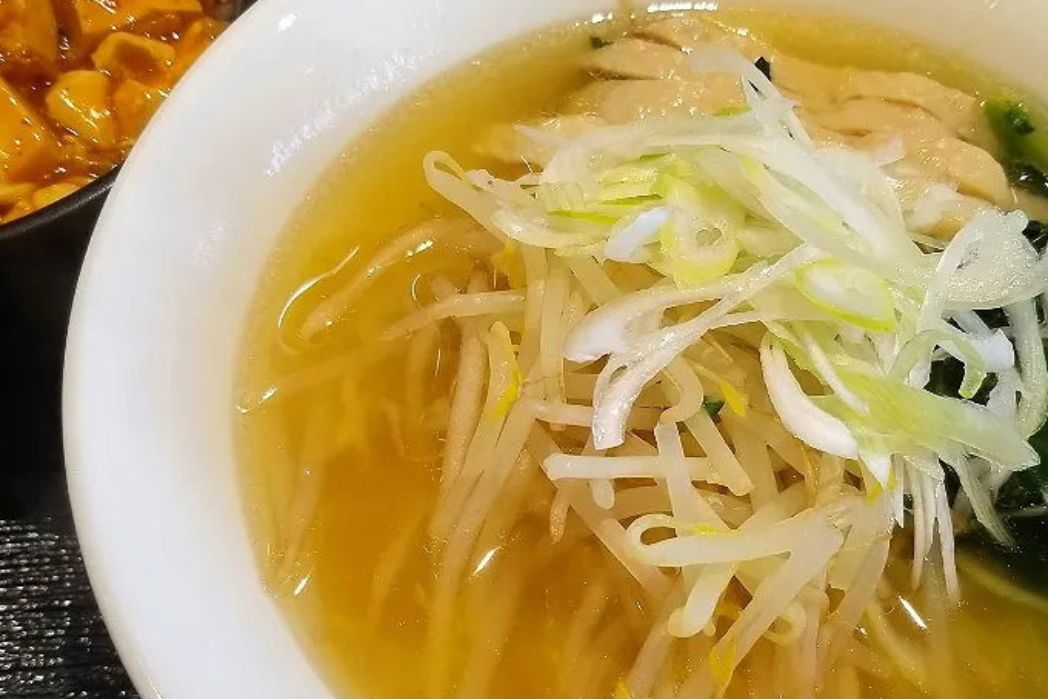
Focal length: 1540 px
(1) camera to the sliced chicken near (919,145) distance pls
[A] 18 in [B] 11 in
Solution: B
